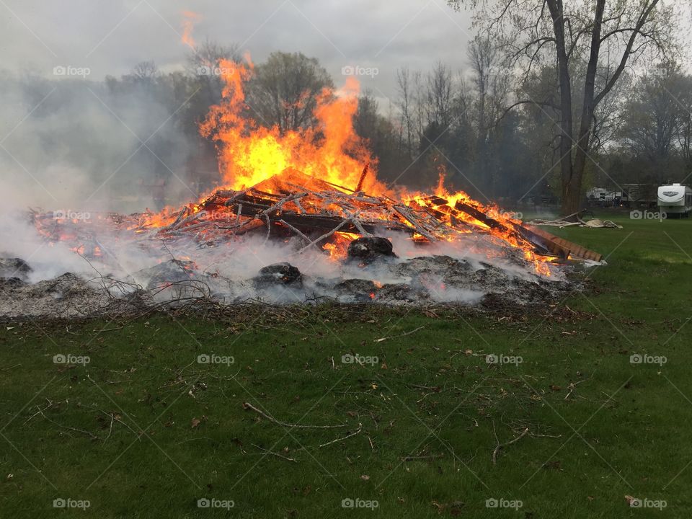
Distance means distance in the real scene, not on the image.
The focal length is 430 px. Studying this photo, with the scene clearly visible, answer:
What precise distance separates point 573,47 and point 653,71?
581 cm

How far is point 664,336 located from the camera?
771cm

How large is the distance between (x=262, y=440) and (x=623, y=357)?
18.4 ft

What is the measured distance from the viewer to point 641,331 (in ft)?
26.1

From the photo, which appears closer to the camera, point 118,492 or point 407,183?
point 118,492

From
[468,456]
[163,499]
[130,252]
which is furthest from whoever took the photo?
[130,252]

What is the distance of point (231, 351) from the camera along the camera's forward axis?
21.2 ft

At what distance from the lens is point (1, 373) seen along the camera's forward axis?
566 centimetres

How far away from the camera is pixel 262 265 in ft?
32.5

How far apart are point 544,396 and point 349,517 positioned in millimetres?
3105

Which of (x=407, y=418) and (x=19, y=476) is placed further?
(x=407, y=418)

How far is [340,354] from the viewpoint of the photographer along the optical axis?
6.36 meters

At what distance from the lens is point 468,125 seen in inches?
1895

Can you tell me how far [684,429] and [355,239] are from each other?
730 cm

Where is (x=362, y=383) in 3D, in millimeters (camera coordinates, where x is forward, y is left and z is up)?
(5621, -220, -1612)

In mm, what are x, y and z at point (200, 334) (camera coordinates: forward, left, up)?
(7004, 2358, -1217)

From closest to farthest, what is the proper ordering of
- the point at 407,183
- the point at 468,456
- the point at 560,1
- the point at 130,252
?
the point at 468,456, the point at 130,252, the point at 560,1, the point at 407,183

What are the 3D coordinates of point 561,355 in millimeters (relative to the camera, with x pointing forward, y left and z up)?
(6648, -3311, -1476)

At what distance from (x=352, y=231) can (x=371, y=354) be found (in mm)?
5390

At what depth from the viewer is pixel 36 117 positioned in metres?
17.3

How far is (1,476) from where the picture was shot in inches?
148

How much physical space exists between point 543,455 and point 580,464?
329mm

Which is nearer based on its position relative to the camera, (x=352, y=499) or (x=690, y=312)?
(x=352, y=499)
